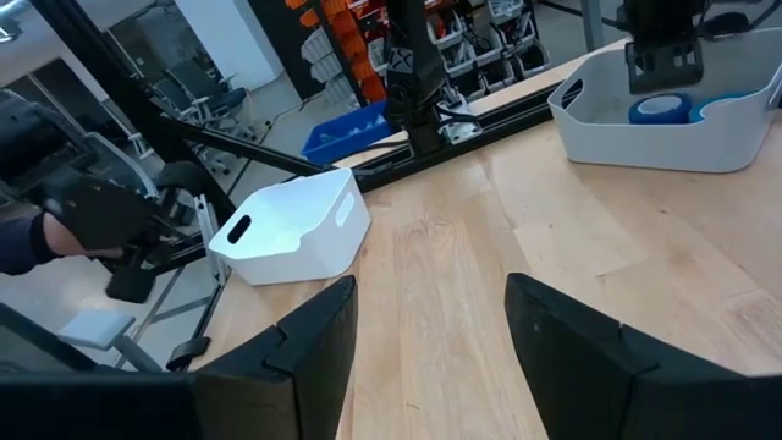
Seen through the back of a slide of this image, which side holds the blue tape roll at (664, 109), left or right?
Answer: left
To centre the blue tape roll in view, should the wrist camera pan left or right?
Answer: right
